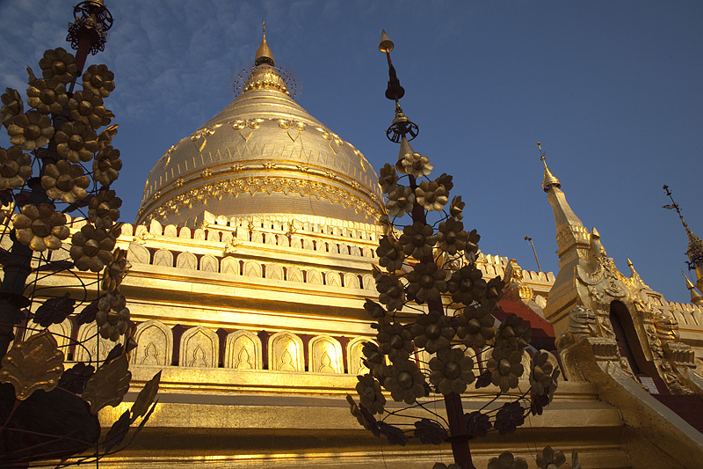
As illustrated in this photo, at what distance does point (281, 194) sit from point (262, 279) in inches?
403

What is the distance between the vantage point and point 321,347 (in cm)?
621

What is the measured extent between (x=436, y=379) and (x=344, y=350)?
358cm

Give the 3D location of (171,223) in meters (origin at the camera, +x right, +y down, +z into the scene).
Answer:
(-5.96, -0.38, 18.73)

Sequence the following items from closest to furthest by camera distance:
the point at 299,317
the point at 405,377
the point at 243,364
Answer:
1. the point at 405,377
2. the point at 243,364
3. the point at 299,317

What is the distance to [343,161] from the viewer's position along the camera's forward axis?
21750mm

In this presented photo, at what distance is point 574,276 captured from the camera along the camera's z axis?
7.60 metres

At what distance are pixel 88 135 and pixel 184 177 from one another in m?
18.2

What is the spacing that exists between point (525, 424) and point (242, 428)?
2.66m

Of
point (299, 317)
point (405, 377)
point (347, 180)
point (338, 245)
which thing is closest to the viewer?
point (405, 377)

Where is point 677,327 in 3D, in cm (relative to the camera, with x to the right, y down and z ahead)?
(440, 126, 764)

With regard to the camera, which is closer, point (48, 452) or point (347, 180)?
point (48, 452)

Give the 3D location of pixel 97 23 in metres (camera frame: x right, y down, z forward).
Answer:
(-1.53, -1.27, 3.41)

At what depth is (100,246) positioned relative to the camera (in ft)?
8.79

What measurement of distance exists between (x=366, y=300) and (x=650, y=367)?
18.3 ft

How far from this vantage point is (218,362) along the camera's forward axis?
5699 millimetres

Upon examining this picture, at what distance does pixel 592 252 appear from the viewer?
26.3ft

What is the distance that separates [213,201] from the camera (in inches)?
745

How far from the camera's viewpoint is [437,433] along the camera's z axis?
3088 millimetres

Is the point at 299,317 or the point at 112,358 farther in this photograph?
the point at 299,317

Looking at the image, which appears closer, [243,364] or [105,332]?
[105,332]

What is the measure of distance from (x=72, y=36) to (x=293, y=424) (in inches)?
128

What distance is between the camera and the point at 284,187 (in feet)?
63.0
